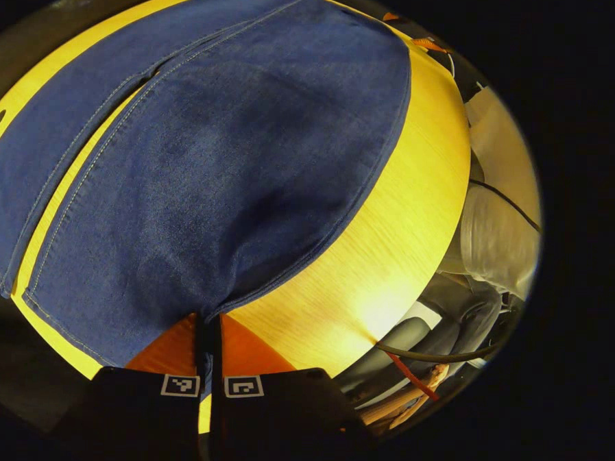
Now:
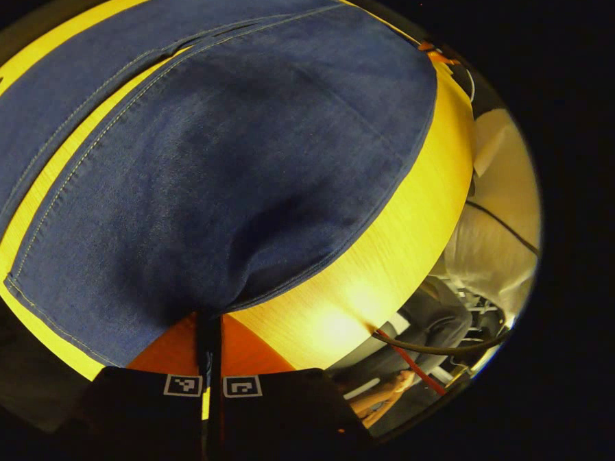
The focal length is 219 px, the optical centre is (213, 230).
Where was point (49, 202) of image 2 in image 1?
[57, 221]
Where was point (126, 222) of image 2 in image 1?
[126, 232]
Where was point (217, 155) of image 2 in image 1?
[198, 162]
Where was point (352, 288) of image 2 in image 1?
[359, 279]
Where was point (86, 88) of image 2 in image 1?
[81, 119]
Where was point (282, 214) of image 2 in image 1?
[266, 209]
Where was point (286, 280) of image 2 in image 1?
[283, 275]
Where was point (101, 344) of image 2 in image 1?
[109, 350]
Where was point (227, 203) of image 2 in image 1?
[212, 204]
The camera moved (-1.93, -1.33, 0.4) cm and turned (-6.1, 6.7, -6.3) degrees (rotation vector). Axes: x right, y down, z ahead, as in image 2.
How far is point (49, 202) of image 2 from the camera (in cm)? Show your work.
In image 1: (57, 221)
Lens distortion: too large to triangulate
Depth by eye ≈ 12.0 cm
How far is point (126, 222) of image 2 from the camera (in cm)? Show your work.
In image 1: (126, 232)
Lens distortion: small
Corrected for the turn = (126, 232) rotated by (6.1, -6.7, 6.3) degrees = (96, 196)
Disparity in x = 96 − 126 = -30 px
Pixels from centre = 96 − 213 = -117 px
Depth = (focal length × move right − pixels from centre × move ahead) / disparity = (219 × (-1.93) − (-117) × 0.4) / (-30) = (-422.67 − (-46.8)) / (-30) = -375.87 / (-30) = 12.5 cm
